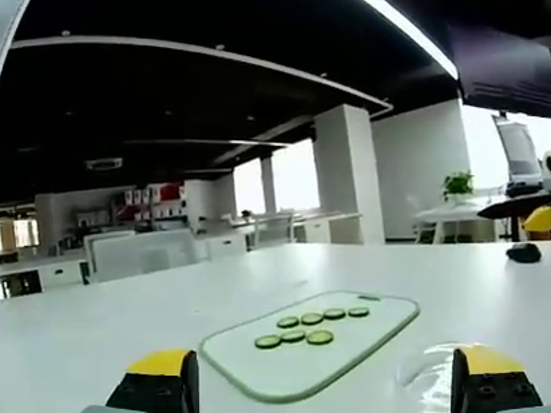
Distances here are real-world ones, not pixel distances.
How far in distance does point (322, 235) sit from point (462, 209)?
5.996 ft

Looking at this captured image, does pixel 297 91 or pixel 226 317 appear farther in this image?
pixel 297 91

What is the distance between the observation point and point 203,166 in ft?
20.021

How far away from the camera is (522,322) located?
0.219m

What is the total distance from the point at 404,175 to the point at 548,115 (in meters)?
4.508

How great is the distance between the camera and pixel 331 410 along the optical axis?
18.9cm

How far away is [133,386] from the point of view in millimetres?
73

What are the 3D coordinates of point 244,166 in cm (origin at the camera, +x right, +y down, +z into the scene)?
(-70.8, -88.3, 621.2)

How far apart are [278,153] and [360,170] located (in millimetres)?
2258

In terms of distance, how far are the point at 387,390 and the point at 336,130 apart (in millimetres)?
4784

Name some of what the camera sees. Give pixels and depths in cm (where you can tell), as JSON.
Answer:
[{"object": "pale green cutting board", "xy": [341, 356], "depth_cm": 27.1}, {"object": "clear petri dish", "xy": [432, 368]}, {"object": "white table", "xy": [60, 356]}]

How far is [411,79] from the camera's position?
376.5 centimetres

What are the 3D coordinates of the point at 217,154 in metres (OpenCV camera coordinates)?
(-1.306, -1.143, 6.107)

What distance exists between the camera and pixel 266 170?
6.141 m

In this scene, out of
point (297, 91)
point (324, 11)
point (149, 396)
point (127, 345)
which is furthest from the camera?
point (297, 91)

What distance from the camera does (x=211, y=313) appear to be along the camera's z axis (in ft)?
1.613

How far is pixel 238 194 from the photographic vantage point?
6.194 meters

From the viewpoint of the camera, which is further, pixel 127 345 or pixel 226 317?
pixel 226 317
